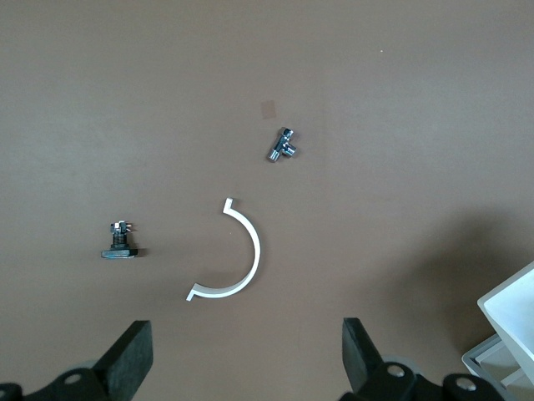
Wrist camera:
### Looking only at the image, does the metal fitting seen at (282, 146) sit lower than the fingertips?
no

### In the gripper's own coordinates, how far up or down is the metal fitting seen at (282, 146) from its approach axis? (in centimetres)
12.5 cm up

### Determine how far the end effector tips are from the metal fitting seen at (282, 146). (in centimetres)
41.6 cm

